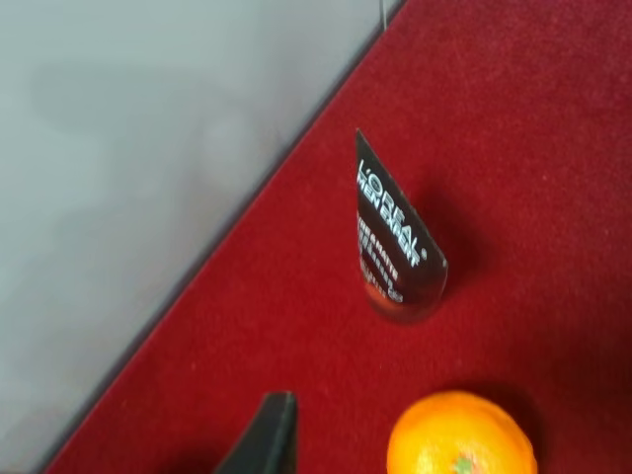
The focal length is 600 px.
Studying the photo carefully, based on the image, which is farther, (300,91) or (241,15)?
(300,91)

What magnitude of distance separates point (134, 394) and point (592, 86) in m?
0.344

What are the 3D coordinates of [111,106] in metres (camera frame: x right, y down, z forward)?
(-0.093, -0.059, 0.267)

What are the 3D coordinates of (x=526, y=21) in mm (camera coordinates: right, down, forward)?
(144, -153, 424)

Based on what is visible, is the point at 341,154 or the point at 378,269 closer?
the point at 378,269

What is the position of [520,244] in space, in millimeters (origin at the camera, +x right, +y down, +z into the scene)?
(117, 3, 353)

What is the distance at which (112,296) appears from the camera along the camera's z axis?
1.061ft

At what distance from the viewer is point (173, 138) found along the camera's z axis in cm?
31.2

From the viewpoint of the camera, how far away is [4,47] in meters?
0.215

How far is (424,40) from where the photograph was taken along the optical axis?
1.404ft

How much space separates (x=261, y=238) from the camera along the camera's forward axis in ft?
1.237

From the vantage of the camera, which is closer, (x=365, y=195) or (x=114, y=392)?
(x=365, y=195)

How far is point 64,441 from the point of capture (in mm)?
341

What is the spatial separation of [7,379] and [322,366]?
0.517 feet

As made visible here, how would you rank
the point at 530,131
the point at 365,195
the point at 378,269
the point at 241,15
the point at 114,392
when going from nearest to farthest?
the point at 365,195 → the point at 378,269 → the point at 241,15 → the point at 114,392 → the point at 530,131

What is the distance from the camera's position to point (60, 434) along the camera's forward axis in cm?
34.0

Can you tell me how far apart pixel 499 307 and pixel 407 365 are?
6.2cm

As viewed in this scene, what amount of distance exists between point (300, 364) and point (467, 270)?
111 millimetres

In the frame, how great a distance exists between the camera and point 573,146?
1.235ft

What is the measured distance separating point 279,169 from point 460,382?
176 millimetres

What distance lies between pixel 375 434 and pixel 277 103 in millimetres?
205

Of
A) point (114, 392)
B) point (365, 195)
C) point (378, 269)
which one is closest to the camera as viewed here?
point (365, 195)

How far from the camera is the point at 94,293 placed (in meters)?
0.311
